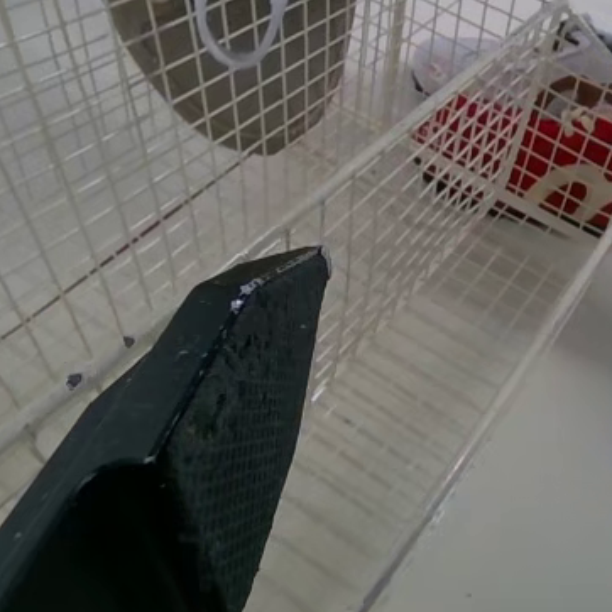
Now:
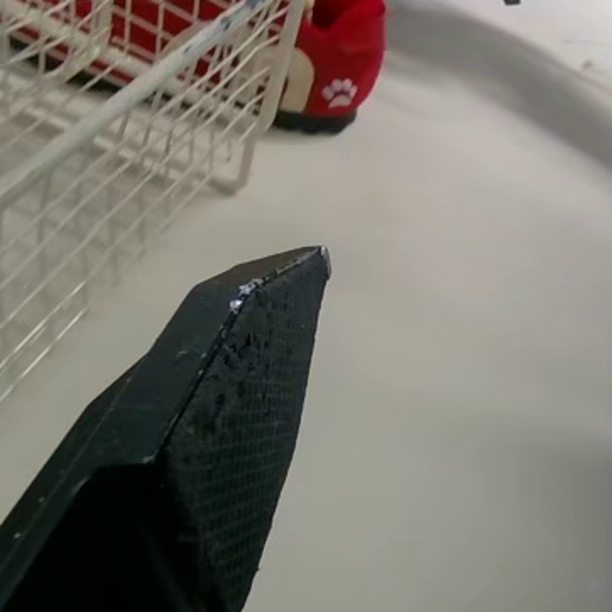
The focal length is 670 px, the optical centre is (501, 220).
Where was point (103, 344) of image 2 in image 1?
[504, 412]
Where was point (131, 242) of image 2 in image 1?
[512, 335]
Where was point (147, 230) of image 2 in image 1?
[523, 326]
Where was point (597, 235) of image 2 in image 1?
out of view
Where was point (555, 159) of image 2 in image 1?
out of view
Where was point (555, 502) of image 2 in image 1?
out of view
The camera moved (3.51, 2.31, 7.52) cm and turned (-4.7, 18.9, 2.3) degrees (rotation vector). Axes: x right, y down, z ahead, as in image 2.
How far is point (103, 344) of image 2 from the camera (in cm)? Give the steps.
Same point in image 1: (504, 412)
Lens distortion: too large to triangulate
Depth ≈ 21.2 cm
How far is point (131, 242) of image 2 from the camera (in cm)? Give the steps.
Same point in image 1: (512, 335)
Lens distortion: small
Without the rotation = (512, 335) rotated by (4.7, -18.9, -2.3) degrees = (289, 287)
Disparity in x = 289 − 131 = 158 px
Pixels from centre = 289 − 501 = -212 px
Depth = (focal length × move right − pixels from centre × move ahead) / disparity = (670 × 3.51 − (-212) × 7.52) / 158 = (2351.7 − (-1594.24)) / 158 = 3945.94 / 158 = 25.0 cm
